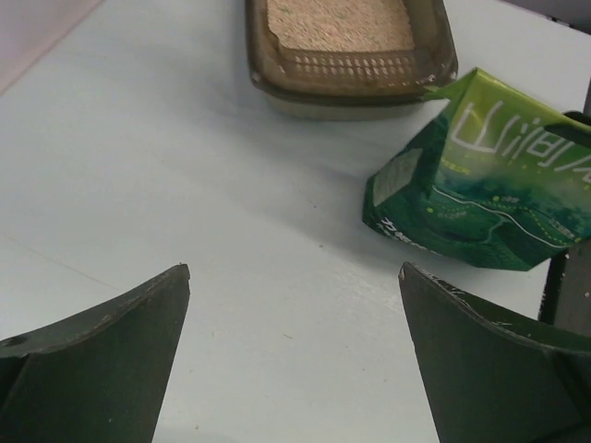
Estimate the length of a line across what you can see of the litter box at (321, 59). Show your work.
Real size ~ 24.7 cm
Edge pixels: (248, 59), (456, 59)
Apparent size = 456 - 248 = 208 px
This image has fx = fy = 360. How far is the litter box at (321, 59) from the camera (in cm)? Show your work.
Distance = focal length * real size / apparent size = 360 * 24.7 / 208 = 42.8 cm
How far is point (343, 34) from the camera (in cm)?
52.2
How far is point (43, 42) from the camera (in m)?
0.490
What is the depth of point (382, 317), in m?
0.382
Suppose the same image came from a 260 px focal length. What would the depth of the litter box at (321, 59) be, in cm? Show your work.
Distance = focal length * real size / apparent size = 260 * 24.7 / 208 = 30.9 cm
